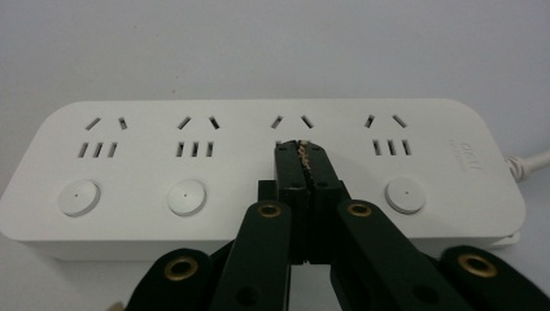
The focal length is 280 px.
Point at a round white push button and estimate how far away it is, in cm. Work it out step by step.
Location: (405, 196)
Edge pixels: (385, 195), (424, 195)
Size in pixels = 424 - 385 = 39 px
Physical size ~ 1.5 cm
Distance from the camera = focal length * physical size / size in pixels = 280 * 1.5 / 39 = 10.8 cm
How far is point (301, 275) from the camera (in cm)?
12.1
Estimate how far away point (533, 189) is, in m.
0.141
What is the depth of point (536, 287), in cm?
5.1
